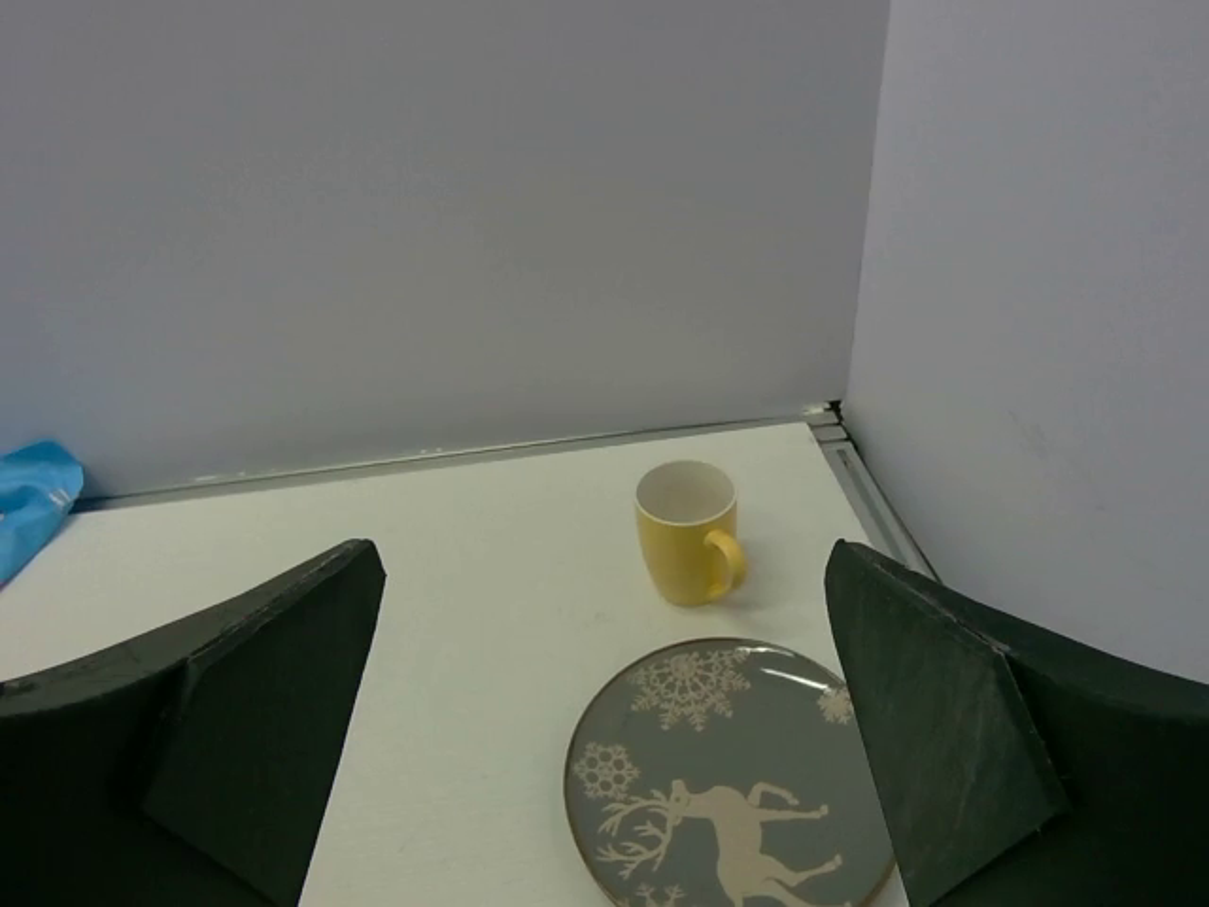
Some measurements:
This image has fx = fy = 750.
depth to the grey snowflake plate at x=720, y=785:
48.2 cm
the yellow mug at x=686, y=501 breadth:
7.2 cm
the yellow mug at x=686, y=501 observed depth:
61.2 cm
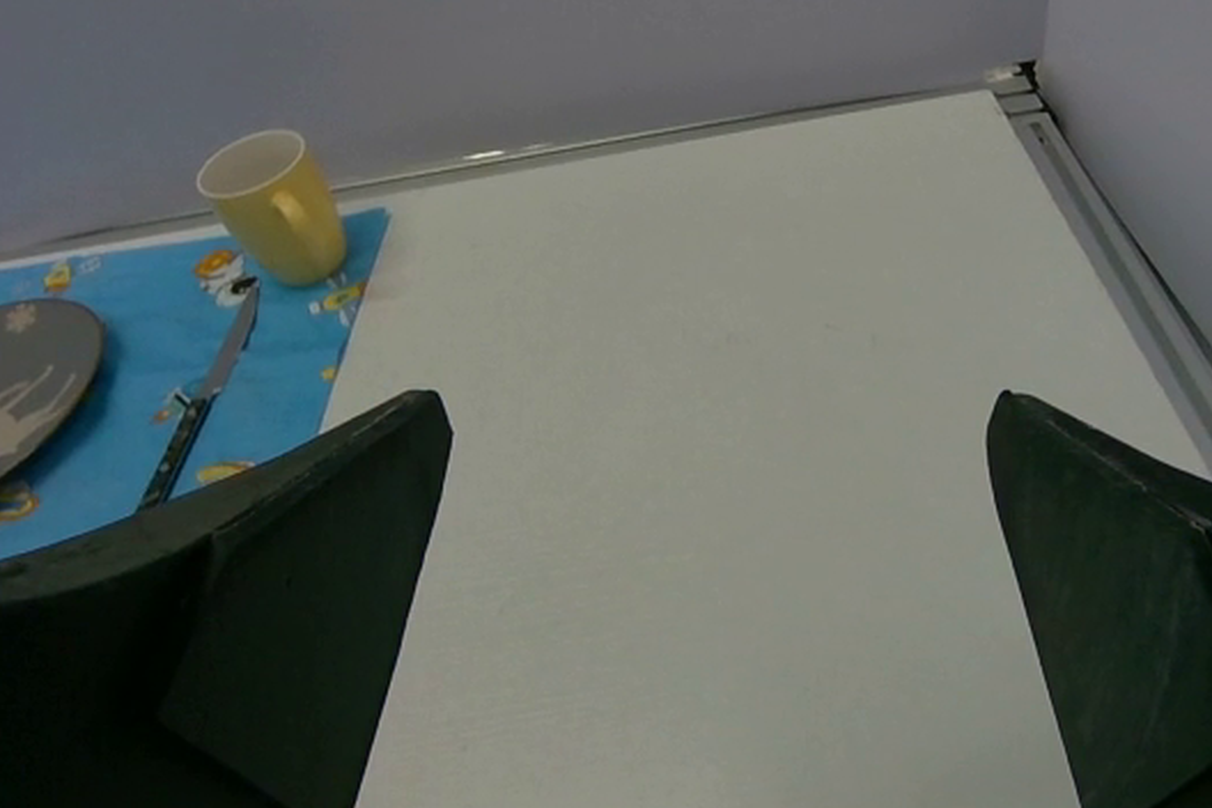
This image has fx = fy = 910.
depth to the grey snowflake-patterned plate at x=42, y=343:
68.6 cm
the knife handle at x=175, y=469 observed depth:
58.6 cm
